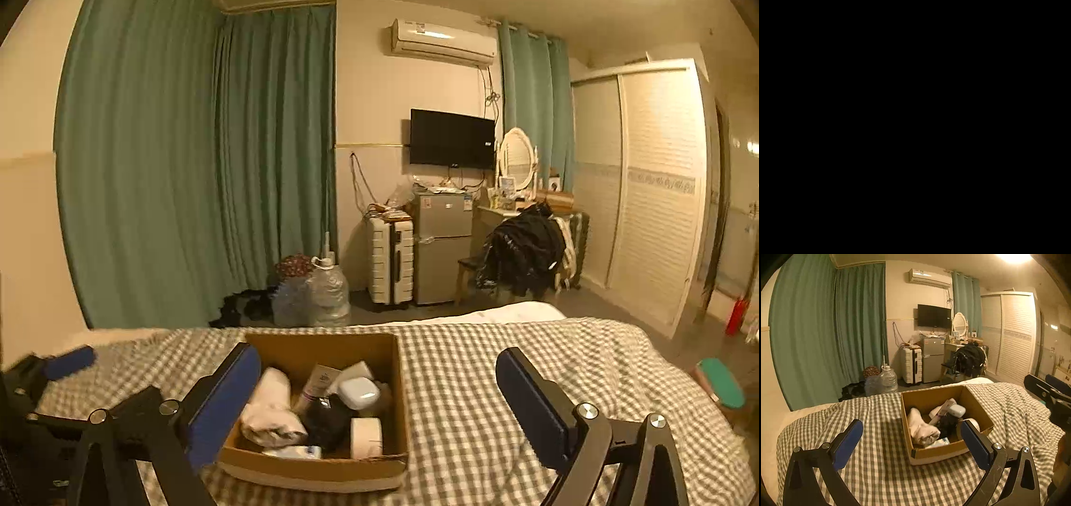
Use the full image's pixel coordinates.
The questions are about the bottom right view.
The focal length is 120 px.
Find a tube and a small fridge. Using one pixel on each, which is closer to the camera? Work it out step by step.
Tube: at (940, 414), depth ≈ 31.9 cm
Small fridge: at (932, 359), depth ≈ 193.8 cm
Depths: 31.9 < 193.8
Closer: tube
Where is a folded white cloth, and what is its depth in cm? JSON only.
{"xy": [922, 428], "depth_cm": 28.9}
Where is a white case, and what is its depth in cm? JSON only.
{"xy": [957, 411], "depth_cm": 32.1}
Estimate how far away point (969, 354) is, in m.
1.25
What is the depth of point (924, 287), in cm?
168.1
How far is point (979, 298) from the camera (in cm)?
192.2
